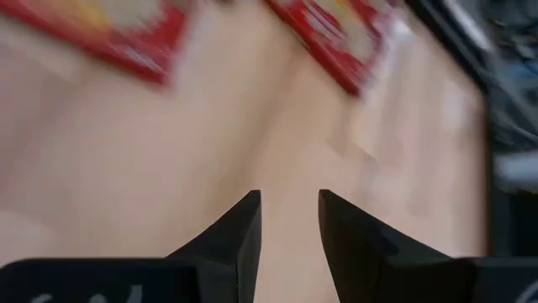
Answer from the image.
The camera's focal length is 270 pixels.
The approach-axis offset between the TCP and the popcorn bag at (129, 32) is 10cm.
In the plane perpendicular to the gripper's axis, the tool must move to align with the popcorn bag at (129, 32) by 10cm to the left and 7cm up.
